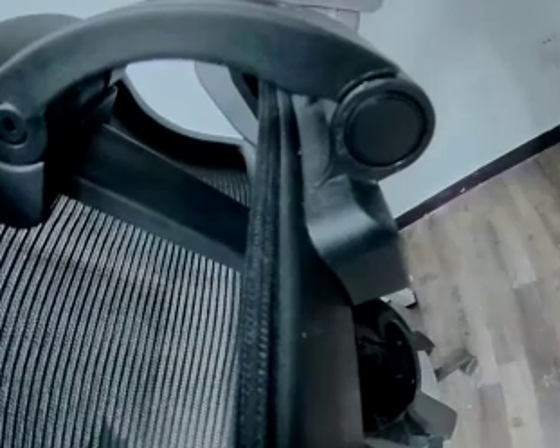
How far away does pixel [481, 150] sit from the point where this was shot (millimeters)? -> Looks like 936 mm.
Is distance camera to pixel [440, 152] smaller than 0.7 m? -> No.
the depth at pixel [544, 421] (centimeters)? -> 44.2 cm or so.
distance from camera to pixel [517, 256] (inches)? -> It's 30.8 in away.
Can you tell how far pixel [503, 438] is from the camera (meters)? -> Estimated at 0.506 m.
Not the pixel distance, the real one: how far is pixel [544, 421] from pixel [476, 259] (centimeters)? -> approx 63.4 cm
